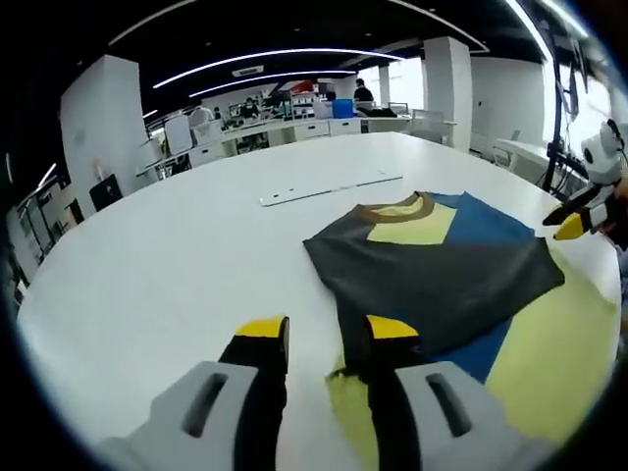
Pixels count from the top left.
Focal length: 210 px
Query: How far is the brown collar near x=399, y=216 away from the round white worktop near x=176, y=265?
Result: About 31.6 cm, straight-line.
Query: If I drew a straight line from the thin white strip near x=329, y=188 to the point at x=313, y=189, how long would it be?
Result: They're about 2.9 cm apart.
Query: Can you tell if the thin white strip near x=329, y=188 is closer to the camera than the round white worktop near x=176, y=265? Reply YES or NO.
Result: NO
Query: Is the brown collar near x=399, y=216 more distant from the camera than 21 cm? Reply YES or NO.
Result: YES
